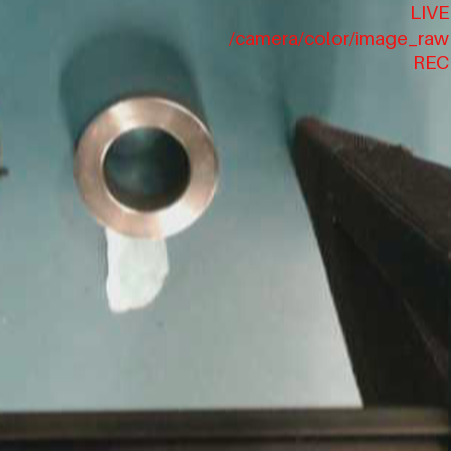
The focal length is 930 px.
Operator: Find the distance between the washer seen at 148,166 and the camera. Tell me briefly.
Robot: Roughly 15.3 centimetres.
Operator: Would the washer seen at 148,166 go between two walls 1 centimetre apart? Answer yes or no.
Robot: No
